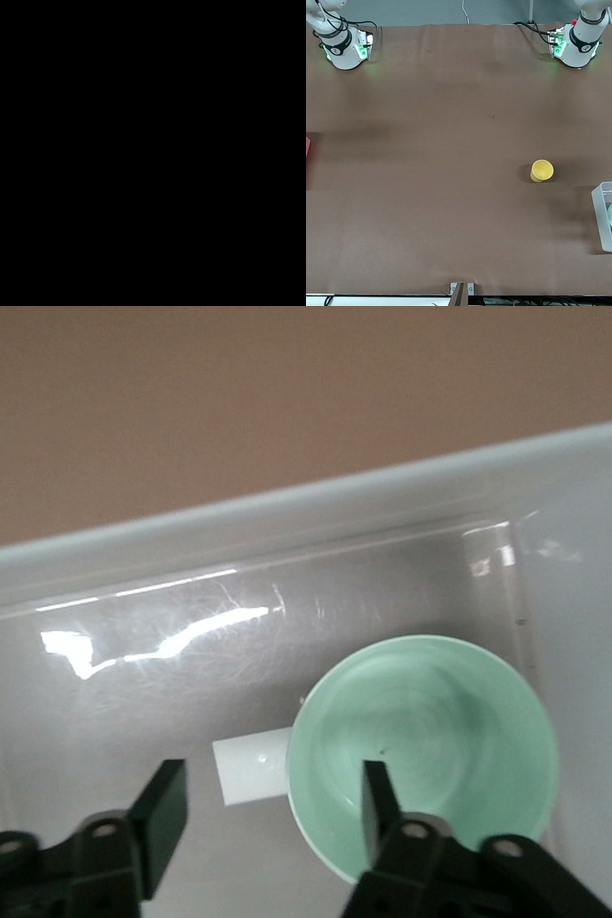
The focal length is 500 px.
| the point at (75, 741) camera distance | 26 cm |
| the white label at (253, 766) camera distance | 26 cm |
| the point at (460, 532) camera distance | 26 cm |
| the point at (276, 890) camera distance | 27 cm |
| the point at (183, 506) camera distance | 26 cm |
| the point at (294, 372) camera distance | 26 cm |
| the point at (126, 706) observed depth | 26 cm |
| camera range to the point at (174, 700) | 26 cm |
